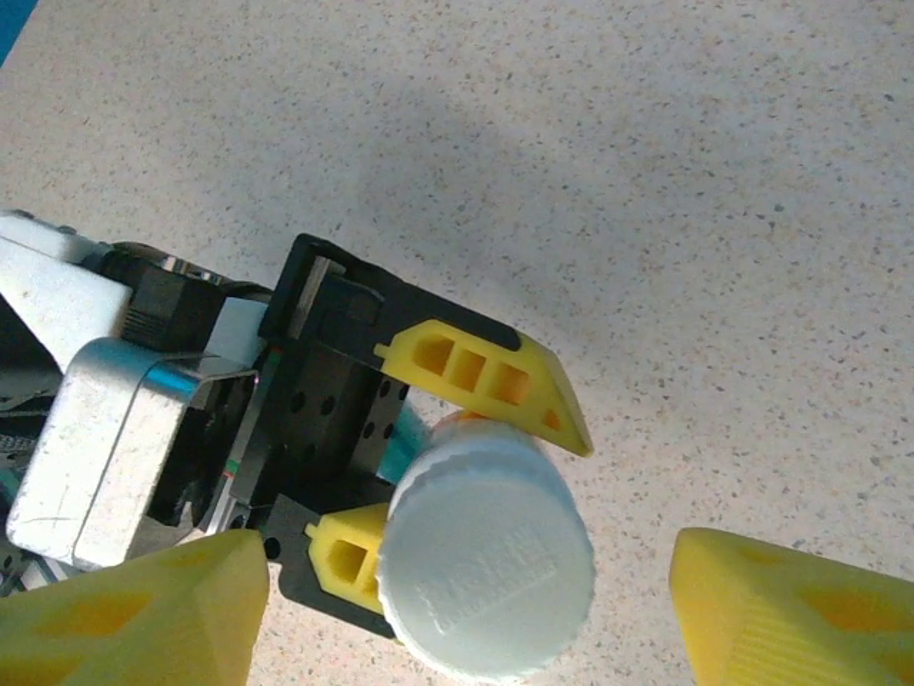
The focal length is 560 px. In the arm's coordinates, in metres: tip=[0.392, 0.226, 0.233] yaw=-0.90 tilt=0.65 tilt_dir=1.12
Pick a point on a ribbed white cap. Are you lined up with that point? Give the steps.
Ribbed white cap: pixel (486, 550)
Where the gripper would land, going straight down: (485, 542)
Offset right in the picture ≈ 0.000 m
Offset up in the picture ≈ -0.001 m
Picture right, in the arm's axes = (cos(yaw), sin(yaw)) = (cos(-0.90), sin(-0.90)) = (0.622, -0.783)
Picture up, in the arm's axes = (-sin(yaw), cos(yaw)) = (0.783, 0.622)
Move = offset right × picture right + offset up × picture up = 0.000 × (0.622, -0.783) + (-0.001) × (0.783, 0.622) = (-0.001, -0.001) m
Target = tip + move = (0.392, 0.226) + (-0.001, -0.001) = (0.391, 0.225) m
Length of the move = √((-0.001)² + (-0.001)²) = 0.001 m
Lined up (within 0.02 m)? 0.001 < 0.02, so yes
